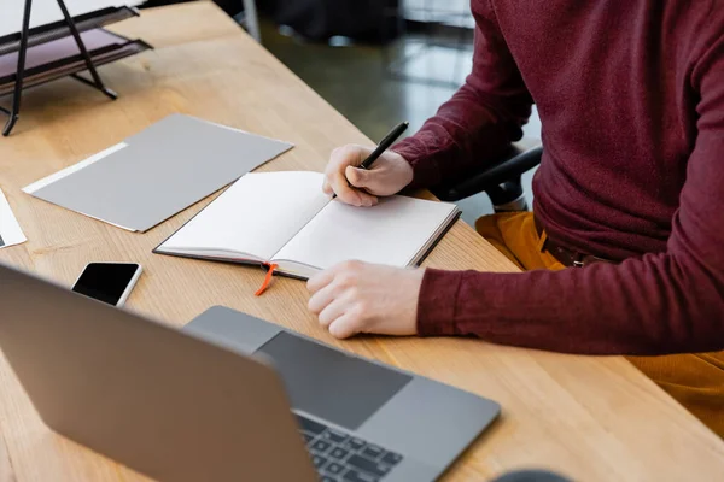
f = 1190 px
What's the depth of the gray folder @ column 159, row 172 in this frame in cm? Leave out the unit. 142
please estimate depth for the white smartphone @ column 109, row 281
Answer in cm. Leave out the unit. 121
Tell me the distance between the camera and the open notebook @ column 309, row 225. Answer in cm. Leave out the unit. 126
depth from camera for the black pen @ column 383, row 147
Answer in cm. Leave out the unit. 131
